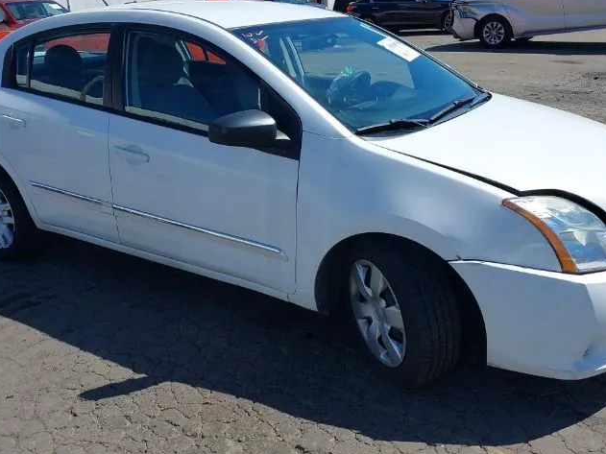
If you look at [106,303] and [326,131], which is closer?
[326,131]

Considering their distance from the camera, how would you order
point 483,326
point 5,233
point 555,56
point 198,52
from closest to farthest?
point 483,326 → point 198,52 → point 5,233 → point 555,56

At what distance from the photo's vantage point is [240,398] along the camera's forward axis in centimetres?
330

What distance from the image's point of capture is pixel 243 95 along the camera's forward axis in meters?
3.55

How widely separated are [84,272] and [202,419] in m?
1.97

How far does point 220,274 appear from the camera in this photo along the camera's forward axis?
375 cm

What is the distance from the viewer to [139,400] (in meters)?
3.35

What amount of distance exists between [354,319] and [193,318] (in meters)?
1.09

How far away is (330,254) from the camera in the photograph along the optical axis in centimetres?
326

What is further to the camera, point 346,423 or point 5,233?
point 5,233

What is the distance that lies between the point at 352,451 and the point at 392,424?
0.24 metres

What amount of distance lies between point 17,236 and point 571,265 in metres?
3.56

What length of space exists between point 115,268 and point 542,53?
39.2ft

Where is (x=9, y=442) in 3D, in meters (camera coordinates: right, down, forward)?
(-1.26, 0.92, 3.12)

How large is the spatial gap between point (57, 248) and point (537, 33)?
1260 cm

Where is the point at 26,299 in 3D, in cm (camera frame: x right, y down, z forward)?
(-169, 44, 442)

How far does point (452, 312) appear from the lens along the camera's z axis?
3009 mm

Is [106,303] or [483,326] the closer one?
[483,326]

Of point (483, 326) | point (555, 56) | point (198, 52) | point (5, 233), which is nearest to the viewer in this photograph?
point (483, 326)

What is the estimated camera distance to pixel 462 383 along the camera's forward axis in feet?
10.8

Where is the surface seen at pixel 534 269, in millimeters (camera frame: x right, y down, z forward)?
(897, 163, 2758)

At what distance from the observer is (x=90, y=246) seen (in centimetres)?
518

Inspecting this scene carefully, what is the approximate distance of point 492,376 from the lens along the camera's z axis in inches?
131
